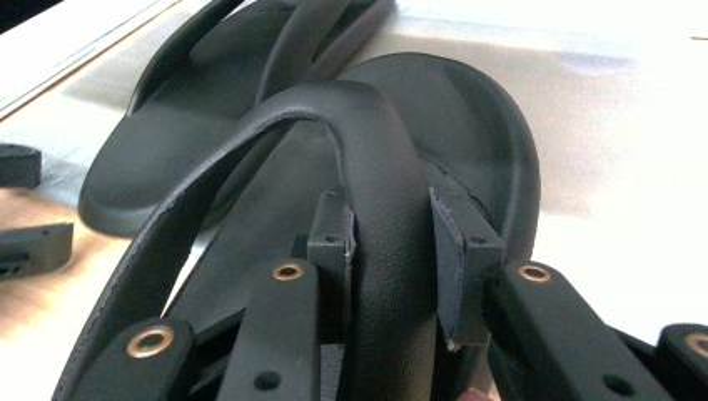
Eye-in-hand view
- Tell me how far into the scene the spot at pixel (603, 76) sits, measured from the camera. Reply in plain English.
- Around 22.8 cm.
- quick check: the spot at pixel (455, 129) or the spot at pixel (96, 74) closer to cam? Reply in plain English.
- Closer: the spot at pixel (455, 129)
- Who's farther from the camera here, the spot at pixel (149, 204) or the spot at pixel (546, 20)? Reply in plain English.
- The more distant is the spot at pixel (546, 20).
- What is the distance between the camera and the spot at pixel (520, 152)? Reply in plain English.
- Somewhere near 12.9 cm.
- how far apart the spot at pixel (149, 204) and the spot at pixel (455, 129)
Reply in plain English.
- Around 13.4 cm, point to point.
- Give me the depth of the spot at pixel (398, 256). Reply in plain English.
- It's about 8.3 cm away.
